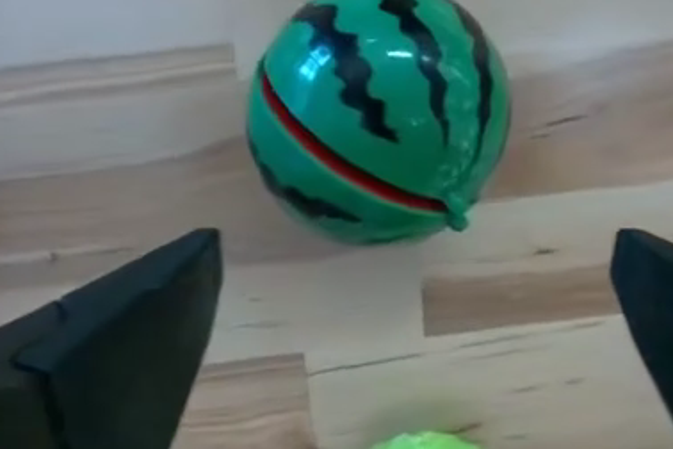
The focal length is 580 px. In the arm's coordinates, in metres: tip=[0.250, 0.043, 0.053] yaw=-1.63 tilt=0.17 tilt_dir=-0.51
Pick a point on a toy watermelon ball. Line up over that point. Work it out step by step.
Toy watermelon ball: at (380, 114)
Spot straight below the gripper: (417, 226)
Error right in the picture ≈ -0.009 m
Error up in the picture ≈ 0.026 m
Picture right, in the arm's axes = (cos(yaw), sin(yaw)) = (cos(-1.63), sin(-1.63)) = (-0.059, -0.998)
Picture up, in the arm's axes = (-sin(yaw), cos(yaw)) = (0.998, -0.059)
Move = error right × picture right + error up × picture up = -0.009 × (-0.059, -0.998) + 0.026 × (0.998, -0.059) = (0.026, 0.007) m
Target = tip + move = (0.250, 0.043) + (0.026, 0.007) = (0.276, 0.050) m
Distance to move = √(0.026² + 0.007²) = 0.027 m
Lined up already (within 0.02 m)? 0.027 ≥ 0.02, so no
